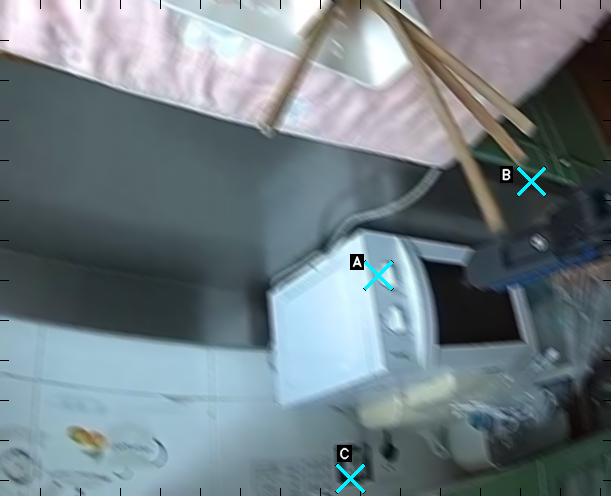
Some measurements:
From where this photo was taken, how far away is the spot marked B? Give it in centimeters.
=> 88.7
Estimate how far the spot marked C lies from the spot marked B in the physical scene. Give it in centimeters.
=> 69.8
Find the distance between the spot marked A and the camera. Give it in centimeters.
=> 82.7
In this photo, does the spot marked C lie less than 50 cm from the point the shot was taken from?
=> No.
